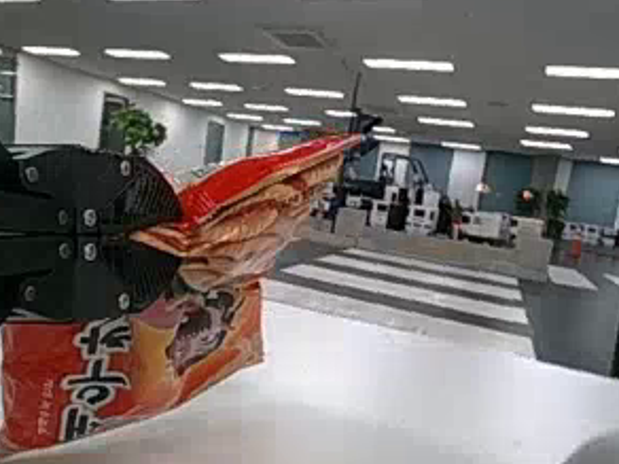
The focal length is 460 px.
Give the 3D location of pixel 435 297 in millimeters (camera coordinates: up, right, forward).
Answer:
(-601, 1152, 4167)

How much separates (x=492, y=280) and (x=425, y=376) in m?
5.372

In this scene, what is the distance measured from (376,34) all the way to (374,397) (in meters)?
5.485

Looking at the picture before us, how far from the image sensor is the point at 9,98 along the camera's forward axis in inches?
321.39

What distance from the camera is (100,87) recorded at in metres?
9.064

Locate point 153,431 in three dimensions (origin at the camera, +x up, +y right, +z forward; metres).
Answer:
(-0.134, -0.105, 0.312)

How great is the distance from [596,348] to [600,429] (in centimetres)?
341.5

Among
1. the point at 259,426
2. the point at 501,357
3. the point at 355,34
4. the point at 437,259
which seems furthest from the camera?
the point at 437,259

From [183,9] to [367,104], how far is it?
13.645ft

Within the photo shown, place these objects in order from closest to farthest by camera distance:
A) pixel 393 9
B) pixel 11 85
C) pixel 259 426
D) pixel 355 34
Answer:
pixel 259 426
pixel 393 9
pixel 355 34
pixel 11 85

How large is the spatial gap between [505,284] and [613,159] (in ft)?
17.309

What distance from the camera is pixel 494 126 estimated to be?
792.2cm

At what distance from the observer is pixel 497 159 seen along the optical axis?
887.0cm

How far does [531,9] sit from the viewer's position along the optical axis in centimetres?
400.3

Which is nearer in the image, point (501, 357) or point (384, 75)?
point (501, 357)

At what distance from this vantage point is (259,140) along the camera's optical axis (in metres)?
9.995

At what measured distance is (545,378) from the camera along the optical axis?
48.2 cm

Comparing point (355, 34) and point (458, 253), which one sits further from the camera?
point (458, 253)

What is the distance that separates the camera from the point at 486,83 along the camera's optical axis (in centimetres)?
655.7

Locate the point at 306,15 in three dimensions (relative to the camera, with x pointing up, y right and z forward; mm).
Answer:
(2356, -33, 4997)

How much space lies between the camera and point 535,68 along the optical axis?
18.337 ft

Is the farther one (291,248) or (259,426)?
(291,248)

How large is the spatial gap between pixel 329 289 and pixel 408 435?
143.06 inches
